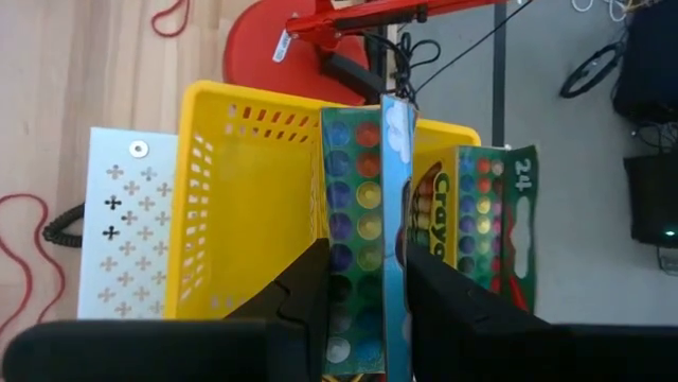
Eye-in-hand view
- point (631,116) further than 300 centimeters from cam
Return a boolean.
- False
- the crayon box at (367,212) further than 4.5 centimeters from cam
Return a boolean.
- True
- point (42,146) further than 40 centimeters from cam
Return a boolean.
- False
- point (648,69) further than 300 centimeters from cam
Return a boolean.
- False
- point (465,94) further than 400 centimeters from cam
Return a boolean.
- False
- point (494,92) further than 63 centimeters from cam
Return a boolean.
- True
